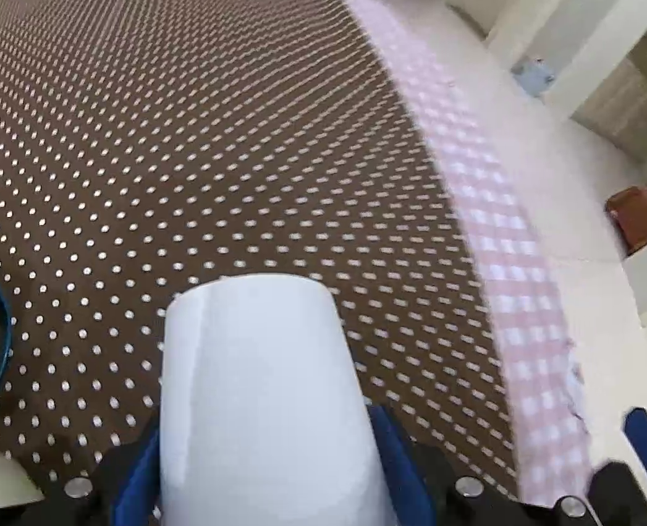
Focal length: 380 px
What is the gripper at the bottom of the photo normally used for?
Grasping and holding objects.
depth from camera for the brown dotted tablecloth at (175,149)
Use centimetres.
21.6 cm
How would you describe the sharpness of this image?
The image is somewhat soft, with fine details lacking crispness.
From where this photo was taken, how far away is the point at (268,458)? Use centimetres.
7.5 cm
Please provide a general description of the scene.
A smooth white object is held close to the camera at the bottom of the view, between dark and blue gripper parts. Behind it lies a brown fabric with white dots, edged by a pink and white checked border. A pale floor is visible on the right, with a reddish-brown object near the edge of the view.
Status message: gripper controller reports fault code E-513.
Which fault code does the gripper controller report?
The gripper controller reports fault code E-513.
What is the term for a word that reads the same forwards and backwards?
Such a word is called a palindrome.
